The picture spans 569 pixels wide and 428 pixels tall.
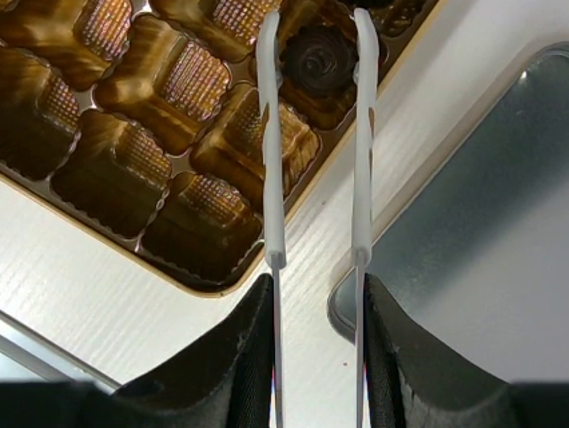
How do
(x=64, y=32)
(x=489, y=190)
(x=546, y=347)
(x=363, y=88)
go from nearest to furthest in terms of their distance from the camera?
(x=363, y=88) < (x=64, y=32) < (x=489, y=190) < (x=546, y=347)

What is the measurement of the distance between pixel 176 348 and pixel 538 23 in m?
0.26

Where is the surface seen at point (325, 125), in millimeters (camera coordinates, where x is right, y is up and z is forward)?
(16, 34, 202)

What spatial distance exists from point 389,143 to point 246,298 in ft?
0.52

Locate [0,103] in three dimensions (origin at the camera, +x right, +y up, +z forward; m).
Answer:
(-0.116, 0.045, 0.221)

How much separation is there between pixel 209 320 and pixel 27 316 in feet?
0.34

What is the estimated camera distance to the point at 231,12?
0.22 metres

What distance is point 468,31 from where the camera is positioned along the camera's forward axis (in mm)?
238

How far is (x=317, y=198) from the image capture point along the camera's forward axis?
0.27 metres

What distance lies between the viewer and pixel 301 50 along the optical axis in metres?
0.20

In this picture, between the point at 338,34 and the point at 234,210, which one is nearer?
the point at 338,34

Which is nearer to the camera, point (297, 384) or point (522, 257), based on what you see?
point (522, 257)

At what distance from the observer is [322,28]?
197mm

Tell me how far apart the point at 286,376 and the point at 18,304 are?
156mm

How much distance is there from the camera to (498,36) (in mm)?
237

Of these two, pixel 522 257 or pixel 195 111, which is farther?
pixel 522 257

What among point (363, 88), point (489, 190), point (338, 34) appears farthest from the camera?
point (489, 190)

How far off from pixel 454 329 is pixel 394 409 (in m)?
0.23

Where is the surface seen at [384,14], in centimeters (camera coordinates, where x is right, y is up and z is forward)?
(3.9, 7.9, 20.3)

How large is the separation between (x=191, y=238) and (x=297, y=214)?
0.205 ft

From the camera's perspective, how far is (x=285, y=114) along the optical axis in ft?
0.67

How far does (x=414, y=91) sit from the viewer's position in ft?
0.82

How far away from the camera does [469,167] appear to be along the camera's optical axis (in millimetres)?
258
